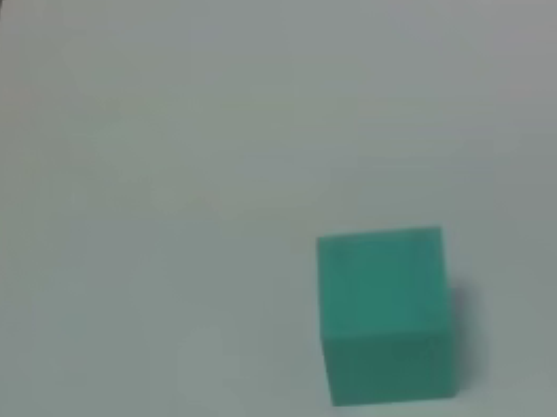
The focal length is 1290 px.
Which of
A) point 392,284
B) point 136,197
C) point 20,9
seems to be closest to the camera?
point 392,284

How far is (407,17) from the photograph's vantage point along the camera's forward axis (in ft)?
1.78

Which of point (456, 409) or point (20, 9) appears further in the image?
point (20, 9)

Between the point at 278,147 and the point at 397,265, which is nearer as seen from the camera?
the point at 397,265

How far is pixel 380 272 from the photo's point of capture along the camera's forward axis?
1.321ft

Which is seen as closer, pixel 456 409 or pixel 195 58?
pixel 456 409

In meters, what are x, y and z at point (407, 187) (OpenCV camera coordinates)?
(0.047, -0.008, 0.479)

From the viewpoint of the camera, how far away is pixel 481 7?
0.54m

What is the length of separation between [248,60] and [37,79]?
0.09m

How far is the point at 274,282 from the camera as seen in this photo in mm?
455

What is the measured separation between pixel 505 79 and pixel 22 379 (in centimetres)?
21.9

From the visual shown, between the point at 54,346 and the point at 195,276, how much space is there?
56 millimetres

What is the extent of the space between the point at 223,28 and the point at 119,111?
6.1 centimetres

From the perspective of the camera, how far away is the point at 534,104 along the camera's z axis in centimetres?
50.0

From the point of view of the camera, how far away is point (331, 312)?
0.40m

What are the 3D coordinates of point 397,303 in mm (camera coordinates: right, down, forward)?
(36, 29, 394)

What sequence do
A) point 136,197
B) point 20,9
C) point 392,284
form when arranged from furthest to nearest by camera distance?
1. point 20,9
2. point 136,197
3. point 392,284

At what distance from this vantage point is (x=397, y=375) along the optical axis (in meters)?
0.40

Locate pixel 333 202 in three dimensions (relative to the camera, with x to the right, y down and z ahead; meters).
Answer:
(0.020, -0.002, 0.478)

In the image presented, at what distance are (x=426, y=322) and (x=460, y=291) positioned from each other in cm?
5.9

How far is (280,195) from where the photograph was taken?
1.585 feet

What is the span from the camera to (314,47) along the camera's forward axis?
1.758 feet

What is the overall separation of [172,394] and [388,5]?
8.11 inches
